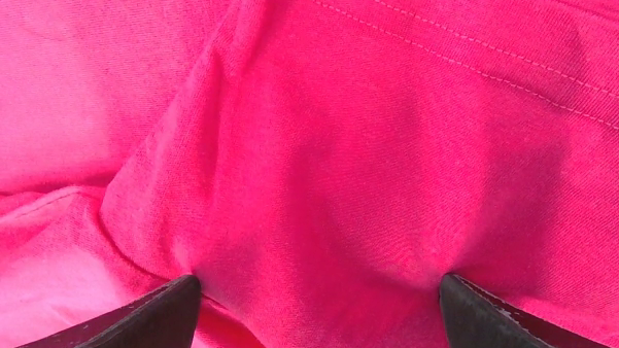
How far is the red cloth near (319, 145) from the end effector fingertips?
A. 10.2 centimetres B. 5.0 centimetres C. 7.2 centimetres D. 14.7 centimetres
B
